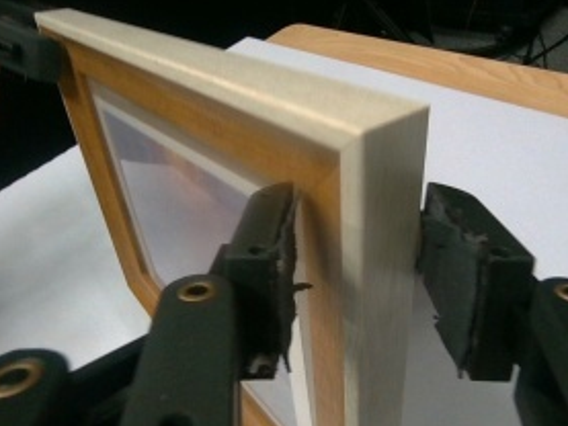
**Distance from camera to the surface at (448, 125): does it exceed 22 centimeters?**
Yes.

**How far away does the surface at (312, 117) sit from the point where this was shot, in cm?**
Maybe 8.5 centimeters.

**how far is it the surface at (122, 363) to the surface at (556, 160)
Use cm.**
Estimated: 32.6 centimeters.

